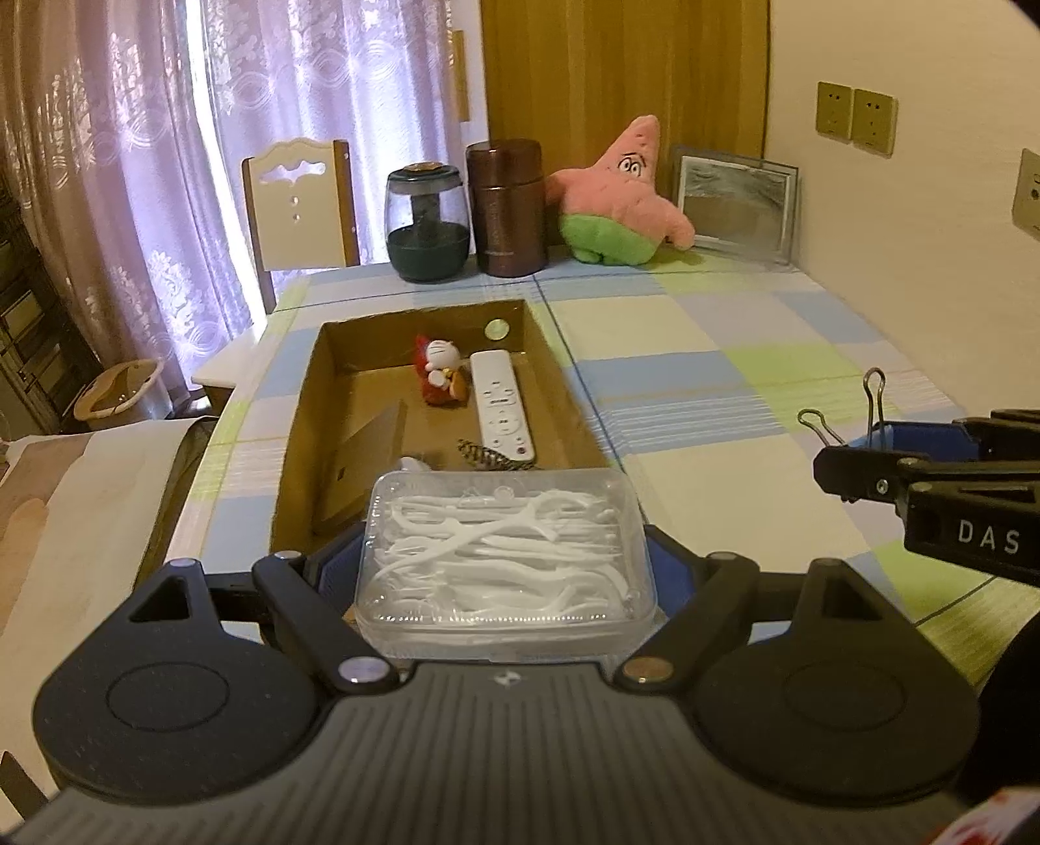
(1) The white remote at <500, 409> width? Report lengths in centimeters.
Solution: It's about 4.0 cm across.
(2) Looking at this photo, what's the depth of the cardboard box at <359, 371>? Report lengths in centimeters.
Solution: I'd estimate 50.2 cm.
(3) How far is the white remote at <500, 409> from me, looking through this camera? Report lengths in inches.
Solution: About 16.8 in.
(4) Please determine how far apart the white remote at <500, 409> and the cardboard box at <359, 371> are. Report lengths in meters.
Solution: I'd say 0.175 m.
